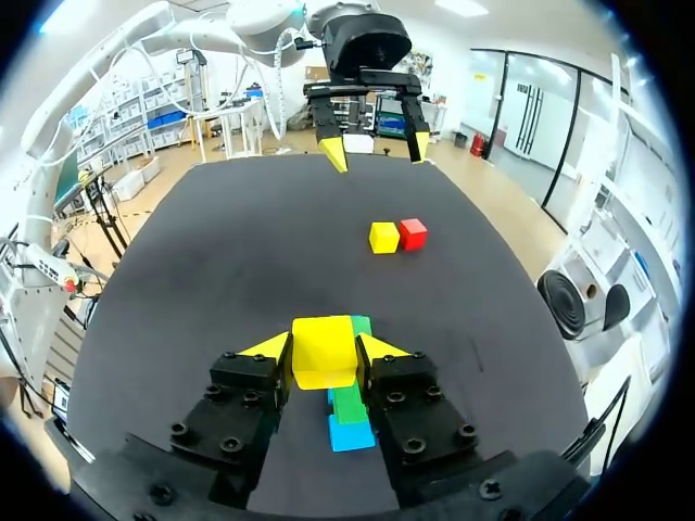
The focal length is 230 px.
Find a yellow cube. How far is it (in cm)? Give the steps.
Location: (384, 236)
Edges: (384, 223), (384, 253)
Size in pixels = 253 − 223 = 30 px
Actual size ≈ 4.0 cm
Distance from the camera = focal length × actual size ÷ size in pixels = 230 × 4.0 ÷ 30 = 30.7 cm
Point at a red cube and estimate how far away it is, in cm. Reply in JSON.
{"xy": [414, 232], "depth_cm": 29.3}
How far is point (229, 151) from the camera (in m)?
2.470
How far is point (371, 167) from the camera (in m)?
0.509
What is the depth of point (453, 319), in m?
0.228
